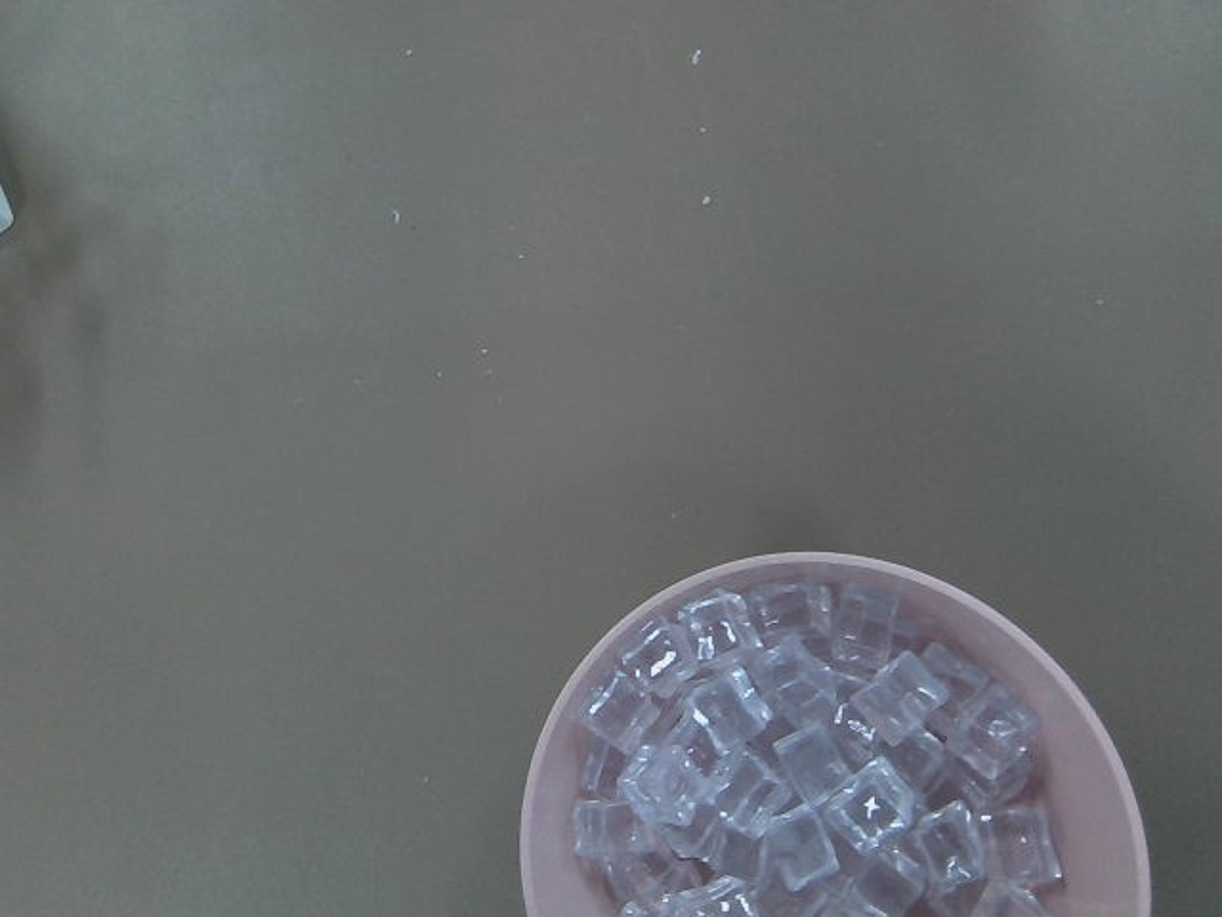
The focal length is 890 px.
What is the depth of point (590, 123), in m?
0.429
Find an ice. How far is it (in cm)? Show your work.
Position in the image: (902, 696)
Endpoints: (873, 725), (928, 673)
Size in pixels = √((928 − 873)² + (725 − 673)²) = 76 px
True size ≈ 2.8 cm
Depth = focal length × true size ÷ size in pixels = 890 × 2.8 ÷ 76 = 32.8 cm
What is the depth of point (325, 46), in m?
0.460
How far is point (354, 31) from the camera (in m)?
0.458
